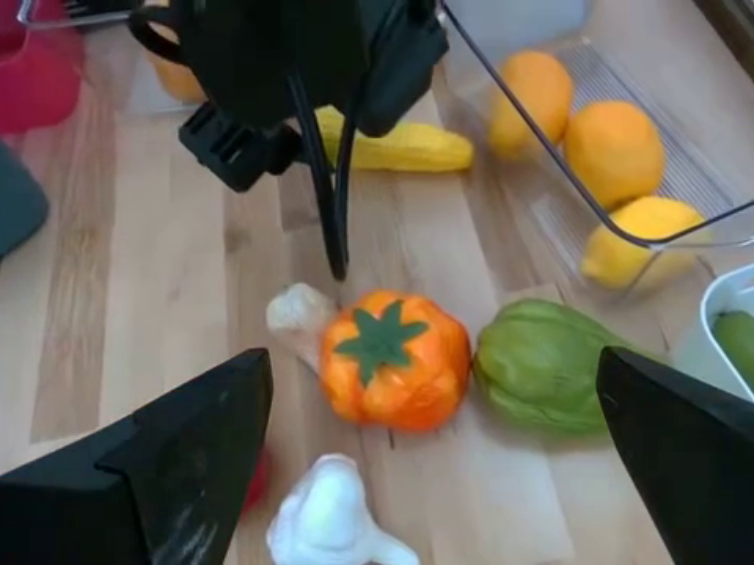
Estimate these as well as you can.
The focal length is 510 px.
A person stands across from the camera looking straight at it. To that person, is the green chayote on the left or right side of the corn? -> left
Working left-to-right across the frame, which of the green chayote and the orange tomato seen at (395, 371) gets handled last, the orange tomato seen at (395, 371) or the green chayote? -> the green chayote
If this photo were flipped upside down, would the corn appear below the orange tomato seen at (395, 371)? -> yes
